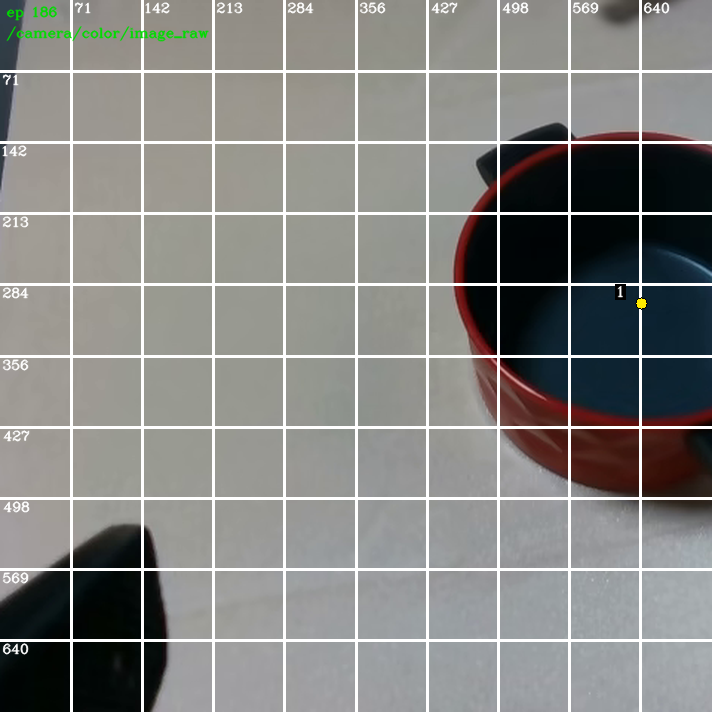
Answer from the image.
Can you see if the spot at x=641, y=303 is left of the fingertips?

No

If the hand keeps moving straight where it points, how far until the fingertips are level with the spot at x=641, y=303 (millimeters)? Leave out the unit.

300

